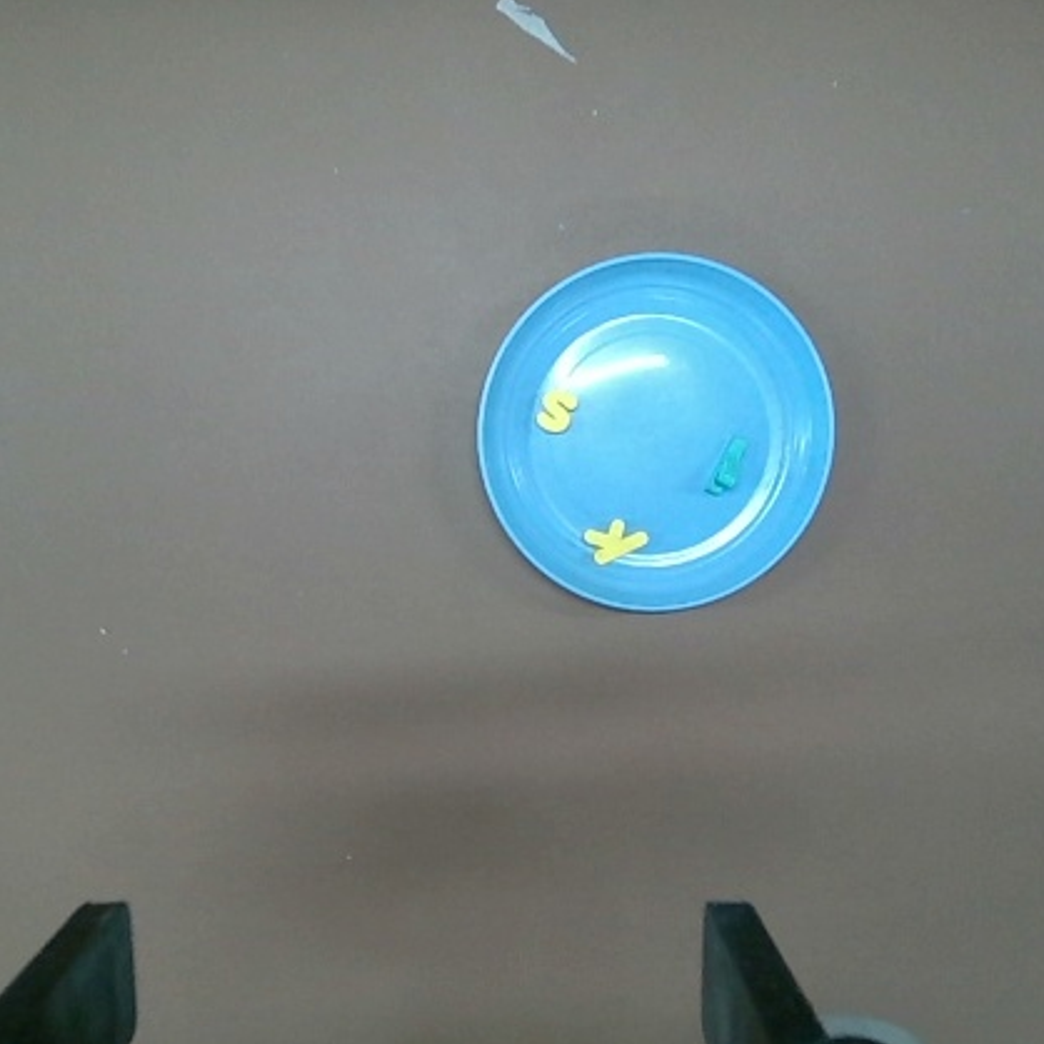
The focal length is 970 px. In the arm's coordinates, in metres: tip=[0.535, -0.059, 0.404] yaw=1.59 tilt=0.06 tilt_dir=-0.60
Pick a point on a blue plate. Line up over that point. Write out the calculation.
Blue plate: pixel (665, 315)
Spot straight below the gripper: (488, 570)
Offset right in the image: about 0.103 m
Offset up in the image: about 0.144 m
Image right, in the arm's axes = (cos(yaw), sin(yaw)) = (cos(1.59), sin(1.59)) = (-0.019, 1.000)
Image up, in the arm's axes = (-sin(yaw), cos(yaw)) = (-1.000, -0.019)
Move = offset right * image right + offset up * image up = 0.103 * (-0.019, 1.000) + 0.144 * (-1.000, -0.019) = (-0.146, 0.100) m
Target = tip + move = (0.535, -0.059) + (-0.146, 0.100) = (0.389, 0.041) m
Distance to move = sqrt((-0.146)^2 + 0.100^2) = 0.177 m
Lined up already (within 0.02 m)? 0.177 >= 0.02, so no
